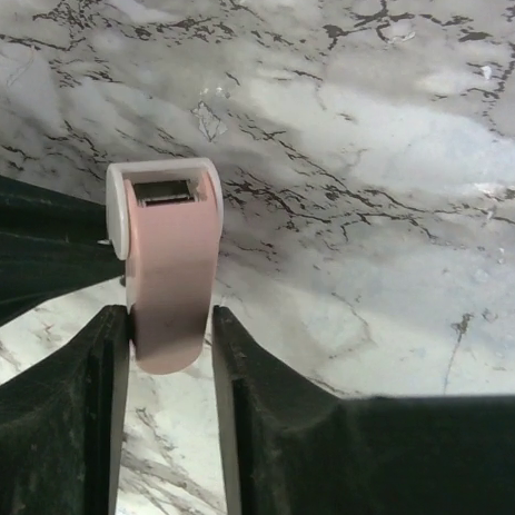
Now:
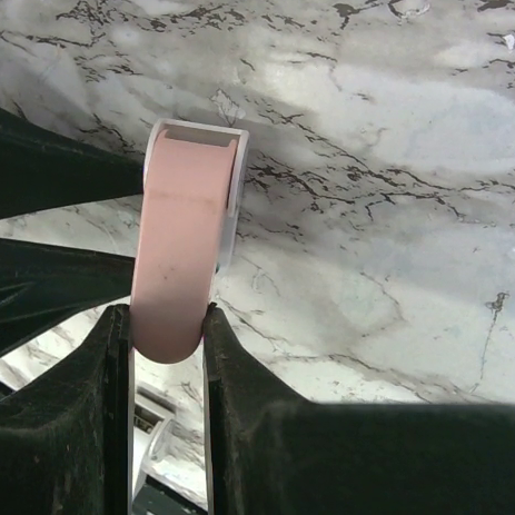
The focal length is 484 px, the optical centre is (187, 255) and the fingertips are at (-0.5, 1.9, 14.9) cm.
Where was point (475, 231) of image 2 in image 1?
[445, 253]
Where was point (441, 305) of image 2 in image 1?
[408, 326]
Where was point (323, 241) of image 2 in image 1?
[296, 261]
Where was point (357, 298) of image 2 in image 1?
[327, 319]
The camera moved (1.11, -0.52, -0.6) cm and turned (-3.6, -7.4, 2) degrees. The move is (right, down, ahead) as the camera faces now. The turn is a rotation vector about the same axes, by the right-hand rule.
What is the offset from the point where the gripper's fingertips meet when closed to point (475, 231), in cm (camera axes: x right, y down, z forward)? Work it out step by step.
Match in image 1: (445, 253)
Lens distortion: small
Corrected for the turn = (445, 253) rotated by (3.6, 7.4, -2) degrees = (532, 210)
Parallax in x = 532 − 475 = 57 px
Pixels from centre = 532 − 187 = 345 px
Depth = (focal length × move right − pixels from centre × move ahead) / parallax = (484 × 1.11 − 345 × (-0.6)) / 57 = (537.24 − (-207)) / 57 = 744.24 / 57 = 13.1 cm
Right of the camera = (x − centre x) × depth / focal length = (475 − 187) × 13.1 / 484 = 7.8 cm
Down from the camera = (y − centre y) × depth / focal length = (231 − 255) × 13.1 / 484 = -0.6 cm
From the fingertips = (right, down, depth) − fingertips = (7.8, -0.6, 13.1) − (-0.5, 1.9, 14.9) = (8.3, -2.5, -1.8) cm
Would closing now pinch that exact spot? no
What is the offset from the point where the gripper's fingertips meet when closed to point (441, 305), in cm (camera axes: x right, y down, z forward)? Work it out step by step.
Match in image 1: (408, 326)
Lens distortion: small
Corrected for the turn = (408, 326) rotated by (3.6, 7.4, -2) degrees = (489, 290)
Parallax in x = 489 − 441 = 48 px
Pixels from centre = 489 − 187 = 302 px
Depth = (focal length × move right − pixels from centre × move ahead) / parallax = (484 × 1.11 − 302 × (-0.6)) / 48 = (537.24 − (-181.2)) / 48 = 718.44 / 48 = 15.0 cm
Right of the camera = (x − centre x) × depth / focal length = (441 − 187) × 15.0 / 484 = 7.9 cm
Down from the camera = (y − centre y) × depth / focal length = (305 − 255) × 15.0 / 484 = 1.5 cm
From the fingertips = (right, down, depth) − fingertips = (7.9, 1.5, 15.0) − (-0.5, 1.9, 14.9) = (8.4, -0.4, 0.1) cm
Would closing now pinch that exact spot? no
